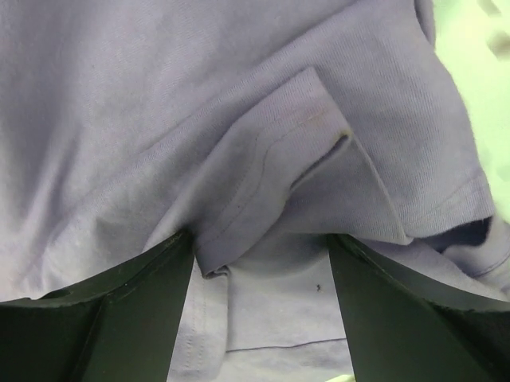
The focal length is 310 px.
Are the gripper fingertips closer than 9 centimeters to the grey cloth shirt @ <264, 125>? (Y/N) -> Y
